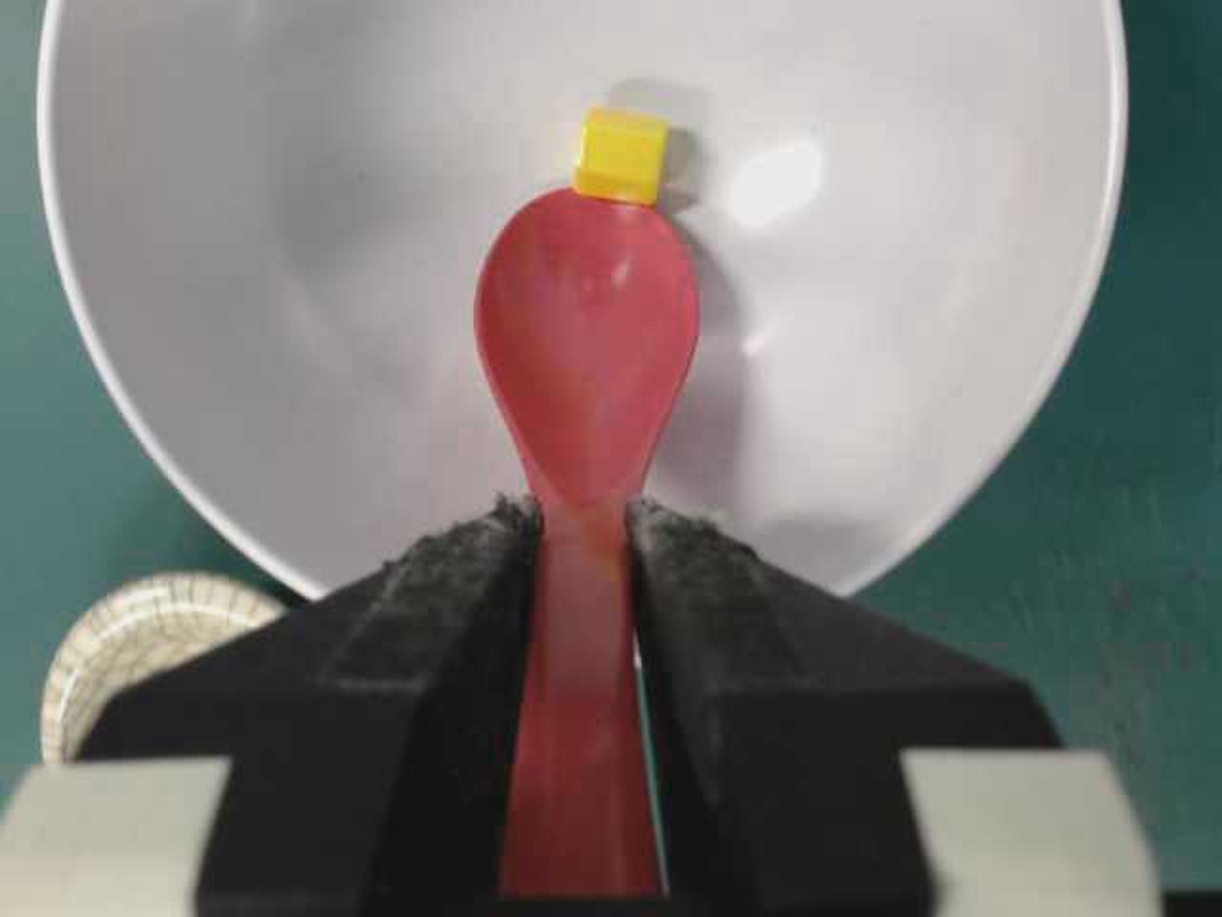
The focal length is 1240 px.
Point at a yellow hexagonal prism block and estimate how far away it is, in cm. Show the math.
Location: (623, 157)
Edge pixels: (613, 202), (628, 111)
Span in the image = sqrt((628 - 613)**2 + (202 - 111)**2) = 92 px
Actual span ~ 1.6 cm
Depth = focal length * actual span / span in the image = 1240 * 1.6 / 92 = 21.6 cm
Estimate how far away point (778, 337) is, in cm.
21.6
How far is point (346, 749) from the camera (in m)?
0.078
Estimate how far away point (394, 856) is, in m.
0.080
